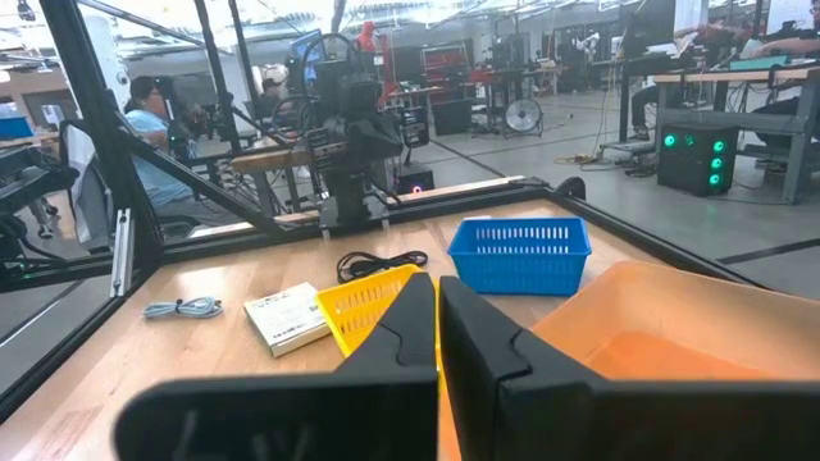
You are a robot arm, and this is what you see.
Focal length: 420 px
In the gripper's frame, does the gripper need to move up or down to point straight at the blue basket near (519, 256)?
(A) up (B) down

B

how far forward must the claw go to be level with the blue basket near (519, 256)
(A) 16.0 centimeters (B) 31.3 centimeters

B

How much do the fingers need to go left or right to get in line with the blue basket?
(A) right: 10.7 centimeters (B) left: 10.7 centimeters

A

